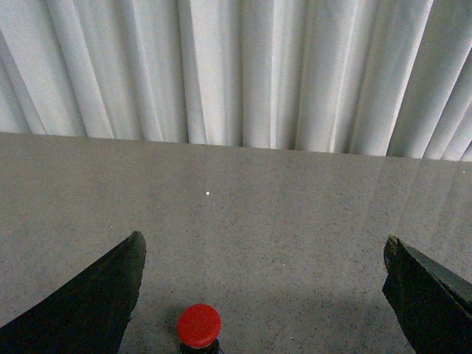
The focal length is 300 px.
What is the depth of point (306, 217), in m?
0.494
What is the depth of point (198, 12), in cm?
53.8
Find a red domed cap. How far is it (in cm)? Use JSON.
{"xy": [198, 324], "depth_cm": 25.2}
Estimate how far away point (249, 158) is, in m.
0.683
